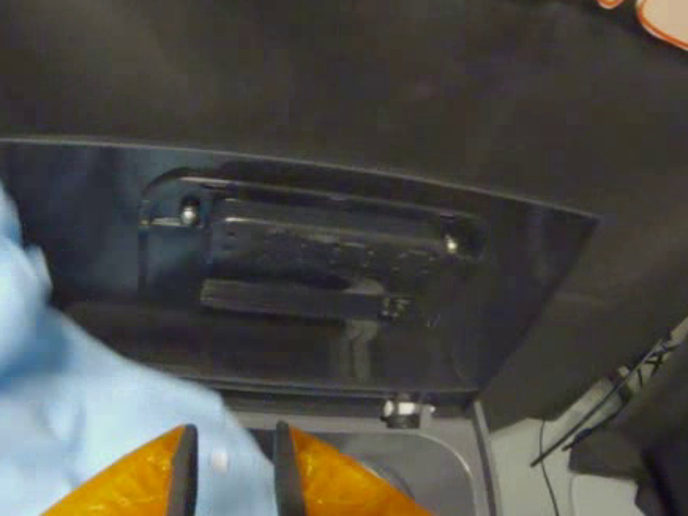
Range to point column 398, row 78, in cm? 43.1 centimeters
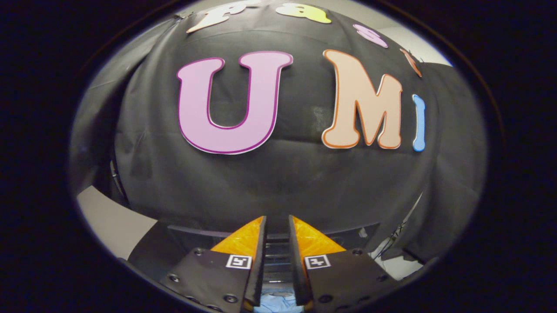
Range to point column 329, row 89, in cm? 27.5 centimeters
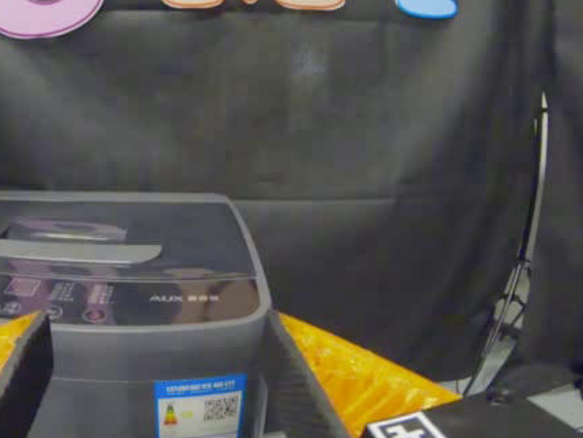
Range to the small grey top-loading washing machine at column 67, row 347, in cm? 25.9 centimeters
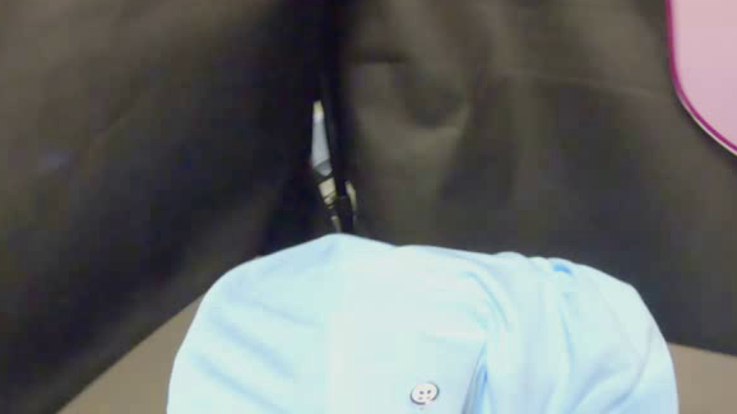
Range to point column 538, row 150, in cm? 40.8 centimeters
